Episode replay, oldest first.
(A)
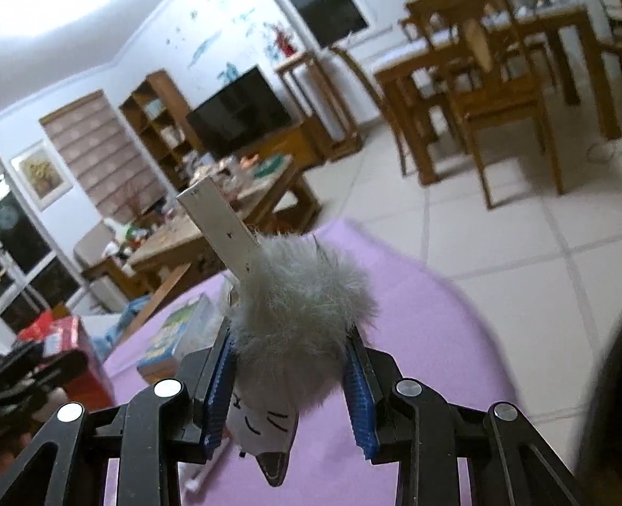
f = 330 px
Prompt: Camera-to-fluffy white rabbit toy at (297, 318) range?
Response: approximately 0.10 m

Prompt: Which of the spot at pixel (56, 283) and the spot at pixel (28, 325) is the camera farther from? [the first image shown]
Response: the spot at pixel (56, 283)

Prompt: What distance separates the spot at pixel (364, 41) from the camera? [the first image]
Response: approximately 3.02 m

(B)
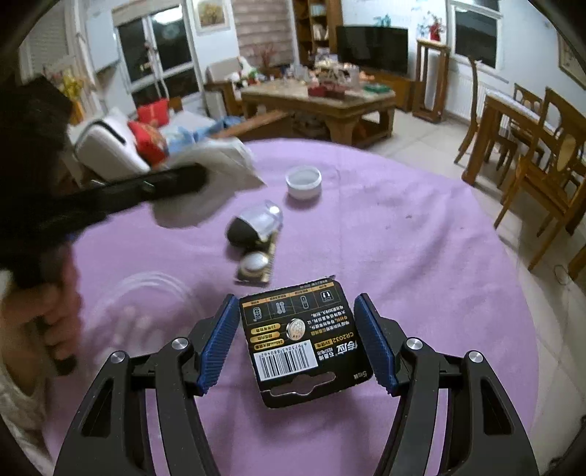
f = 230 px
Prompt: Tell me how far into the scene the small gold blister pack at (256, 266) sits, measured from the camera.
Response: approximately 0.18 m

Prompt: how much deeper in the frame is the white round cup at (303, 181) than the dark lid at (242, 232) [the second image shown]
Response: approximately 0.05 m

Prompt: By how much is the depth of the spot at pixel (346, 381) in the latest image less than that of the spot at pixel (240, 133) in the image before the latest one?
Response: 3.60 m

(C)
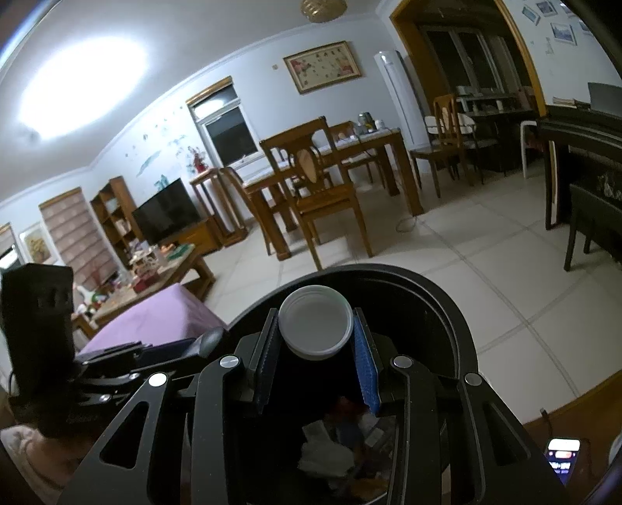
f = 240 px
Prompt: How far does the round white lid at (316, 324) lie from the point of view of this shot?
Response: approximately 0.11 m

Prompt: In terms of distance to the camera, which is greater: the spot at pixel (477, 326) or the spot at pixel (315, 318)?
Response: the spot at pixel (477, 326)

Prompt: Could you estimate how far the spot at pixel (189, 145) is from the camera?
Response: approximately 3.27 m

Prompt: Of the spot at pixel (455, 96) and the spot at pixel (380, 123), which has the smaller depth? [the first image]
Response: the spot at pixel (455, 96)

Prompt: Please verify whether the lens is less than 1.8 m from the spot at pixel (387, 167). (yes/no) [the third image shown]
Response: no

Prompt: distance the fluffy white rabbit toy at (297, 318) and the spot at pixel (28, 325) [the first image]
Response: approximately 3.98 m

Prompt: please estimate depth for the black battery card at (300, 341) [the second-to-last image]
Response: approximately 0.10 m

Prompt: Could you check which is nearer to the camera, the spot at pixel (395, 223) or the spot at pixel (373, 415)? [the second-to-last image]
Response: the spot at pixel (373, 415)

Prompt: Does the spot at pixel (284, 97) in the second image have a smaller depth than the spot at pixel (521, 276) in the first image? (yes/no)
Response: no

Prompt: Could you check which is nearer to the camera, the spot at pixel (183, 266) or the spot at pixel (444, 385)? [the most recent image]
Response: the spot at pixel (444, 385)

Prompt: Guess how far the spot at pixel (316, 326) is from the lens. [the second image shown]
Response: approximately 0.10 m

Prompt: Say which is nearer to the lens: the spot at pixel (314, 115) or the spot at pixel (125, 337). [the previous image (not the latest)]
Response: the spot at pixel (125, 337)

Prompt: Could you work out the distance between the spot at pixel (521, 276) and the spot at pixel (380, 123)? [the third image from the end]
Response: approximately 2.81 m

